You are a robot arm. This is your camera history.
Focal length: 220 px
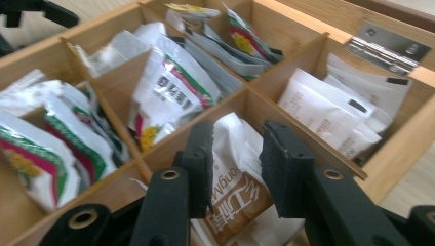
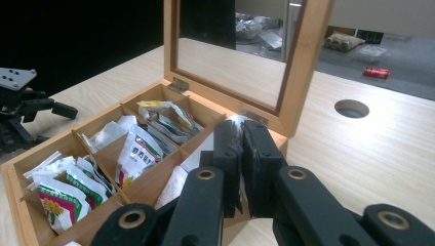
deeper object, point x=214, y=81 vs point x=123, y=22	Point x=123, y=22
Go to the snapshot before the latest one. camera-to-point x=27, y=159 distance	12 cm
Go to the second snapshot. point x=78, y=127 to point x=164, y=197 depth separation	6 cm
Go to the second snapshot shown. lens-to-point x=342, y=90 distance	40 cm
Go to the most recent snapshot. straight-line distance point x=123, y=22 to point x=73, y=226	96 cm
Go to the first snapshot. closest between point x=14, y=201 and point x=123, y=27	Point x=14, y=201
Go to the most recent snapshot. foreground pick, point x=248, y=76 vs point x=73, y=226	Point x=73, y=226
